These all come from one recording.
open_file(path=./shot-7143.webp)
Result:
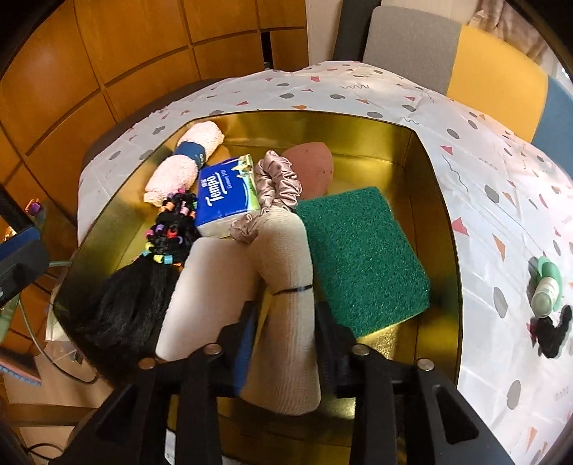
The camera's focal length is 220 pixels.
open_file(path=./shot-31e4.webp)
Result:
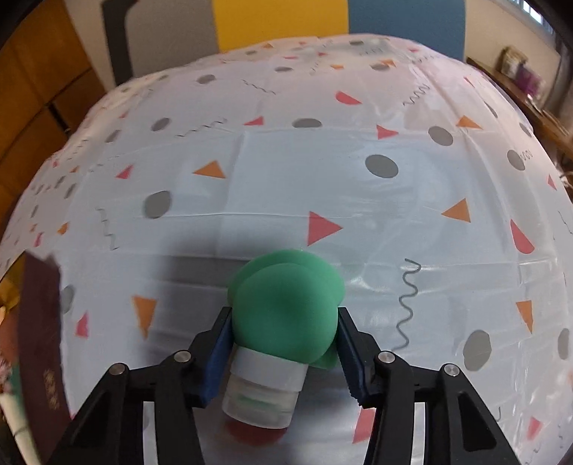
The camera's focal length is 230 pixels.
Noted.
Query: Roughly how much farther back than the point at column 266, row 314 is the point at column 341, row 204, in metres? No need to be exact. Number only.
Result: 0.07
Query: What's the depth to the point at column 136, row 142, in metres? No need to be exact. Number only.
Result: 0.25
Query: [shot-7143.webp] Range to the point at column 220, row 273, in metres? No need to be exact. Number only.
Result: 0.14
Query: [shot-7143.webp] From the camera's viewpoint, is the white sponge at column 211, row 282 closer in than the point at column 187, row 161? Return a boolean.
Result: True
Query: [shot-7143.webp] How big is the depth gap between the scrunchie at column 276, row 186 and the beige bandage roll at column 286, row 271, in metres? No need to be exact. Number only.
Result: 0.05
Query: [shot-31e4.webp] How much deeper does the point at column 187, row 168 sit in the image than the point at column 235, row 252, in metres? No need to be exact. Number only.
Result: 0.05
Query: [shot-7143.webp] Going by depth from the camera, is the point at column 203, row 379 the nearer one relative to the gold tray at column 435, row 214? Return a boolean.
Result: True
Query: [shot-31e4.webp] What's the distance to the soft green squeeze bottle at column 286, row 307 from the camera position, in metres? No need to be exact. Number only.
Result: 0.09
